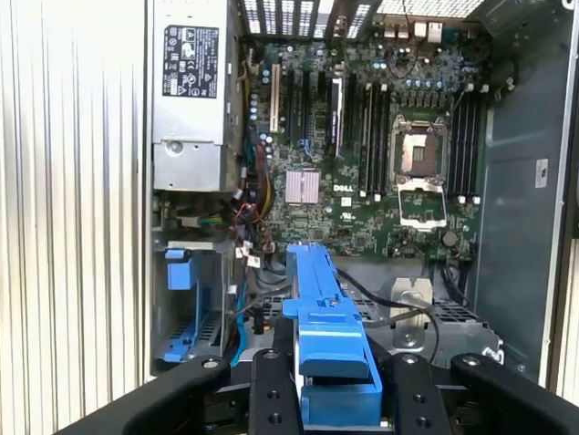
**The surface at (232, 323) is how far from the camera, in mm? Leave out the unit.**
400

**closer to camera: the surface at (332, 143) or the surface at (378, 140)?**
surface at (332, 143)

**Which one is less deep in the scene, the surface at (354, 190) or the surface at (302, 381)?**
surface at (302, 381)

**Please report the distance between the lens and the surface at (369, 228). (in mm) Leave out the unit.**
506

**The surface at (215, 225) closer than 800 mm to the lens? Write 1 for yes and 0 for no.**
1

